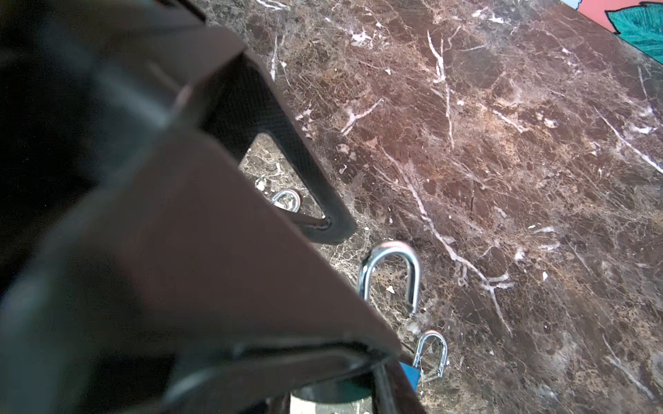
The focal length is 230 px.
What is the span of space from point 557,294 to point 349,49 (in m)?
0.367

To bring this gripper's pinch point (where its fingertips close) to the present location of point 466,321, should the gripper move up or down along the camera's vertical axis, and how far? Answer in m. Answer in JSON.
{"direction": "down", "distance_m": 0.052}

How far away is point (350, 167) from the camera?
280 millimetres

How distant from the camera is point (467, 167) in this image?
0.276 metres

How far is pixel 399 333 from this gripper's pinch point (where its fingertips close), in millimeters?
172

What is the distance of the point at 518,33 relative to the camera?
1.047 feet

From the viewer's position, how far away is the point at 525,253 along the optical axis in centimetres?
25.2

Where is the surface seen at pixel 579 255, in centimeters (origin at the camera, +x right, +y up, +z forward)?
(27.1, -4.1, 25.0)

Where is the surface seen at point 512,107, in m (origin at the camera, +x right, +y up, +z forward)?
(0.232, 0.128, 0.293)

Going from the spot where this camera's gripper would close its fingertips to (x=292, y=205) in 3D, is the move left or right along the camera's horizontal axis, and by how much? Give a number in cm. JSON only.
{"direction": "left", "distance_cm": 4.0}

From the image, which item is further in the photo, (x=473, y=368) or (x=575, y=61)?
(x=575, y=61)

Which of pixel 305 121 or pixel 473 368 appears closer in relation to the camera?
pixel 473 368

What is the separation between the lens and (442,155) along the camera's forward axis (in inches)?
11.05

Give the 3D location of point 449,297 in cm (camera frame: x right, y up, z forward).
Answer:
(12.6, -8.1, 24.3)

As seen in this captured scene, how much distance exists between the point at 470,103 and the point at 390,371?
0.332 meters

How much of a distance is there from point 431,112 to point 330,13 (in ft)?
0.660

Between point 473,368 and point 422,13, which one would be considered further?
point 422,13

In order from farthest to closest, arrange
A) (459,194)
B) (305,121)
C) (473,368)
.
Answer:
(305,121)
(459,194)
(473,368)

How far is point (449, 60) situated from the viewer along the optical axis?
0.312 metres

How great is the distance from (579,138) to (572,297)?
0.591 feet

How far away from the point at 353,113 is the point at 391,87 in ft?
0.205

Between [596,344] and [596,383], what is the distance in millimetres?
33

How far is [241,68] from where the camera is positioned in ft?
0.243

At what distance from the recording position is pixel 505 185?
27.0cm

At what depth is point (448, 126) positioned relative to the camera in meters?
0.289

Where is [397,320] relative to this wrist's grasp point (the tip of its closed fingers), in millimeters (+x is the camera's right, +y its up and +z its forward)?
(72, -52, 145)

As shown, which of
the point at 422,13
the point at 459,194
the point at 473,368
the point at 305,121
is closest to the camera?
the point at 473,368
